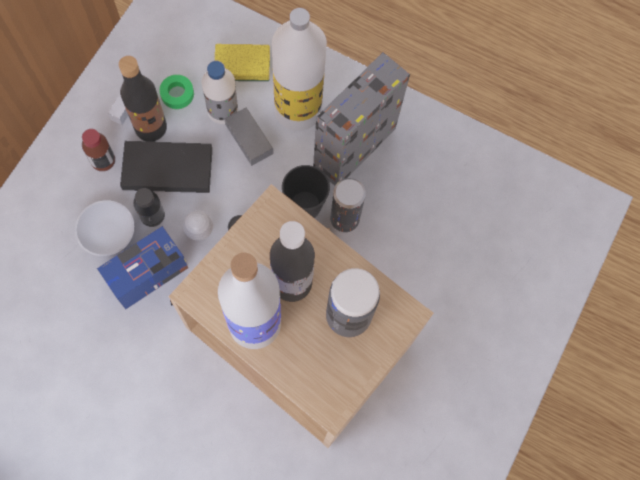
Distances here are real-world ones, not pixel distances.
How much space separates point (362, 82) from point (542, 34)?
1363 millimetres

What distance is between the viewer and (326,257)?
1.279 m

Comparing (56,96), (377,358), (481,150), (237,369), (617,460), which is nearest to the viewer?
(377,358)

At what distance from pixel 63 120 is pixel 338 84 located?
511 mm

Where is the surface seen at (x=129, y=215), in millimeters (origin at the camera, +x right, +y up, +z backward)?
(-331, 43, -1494)

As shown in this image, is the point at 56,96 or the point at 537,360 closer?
the point at 537,360

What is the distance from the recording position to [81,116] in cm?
158.0

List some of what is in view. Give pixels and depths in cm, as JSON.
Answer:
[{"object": "ball", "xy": [198, 225], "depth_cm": 147.0}, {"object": "jar", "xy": [352, 302], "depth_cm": 111.2}]

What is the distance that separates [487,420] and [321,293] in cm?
39.5

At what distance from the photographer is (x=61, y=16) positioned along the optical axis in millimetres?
1783

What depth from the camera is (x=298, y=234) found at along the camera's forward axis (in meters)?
1.045

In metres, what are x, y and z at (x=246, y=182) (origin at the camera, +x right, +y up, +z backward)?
(-0.132, 0.104, -1.551)

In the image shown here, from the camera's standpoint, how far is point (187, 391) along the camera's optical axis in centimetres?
143.4

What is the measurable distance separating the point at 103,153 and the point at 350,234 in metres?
0.452

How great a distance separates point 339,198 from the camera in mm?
1404

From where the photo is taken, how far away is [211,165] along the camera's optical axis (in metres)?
1.557

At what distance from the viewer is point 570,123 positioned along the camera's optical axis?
247.3 cm

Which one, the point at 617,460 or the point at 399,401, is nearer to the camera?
the point at 399,401
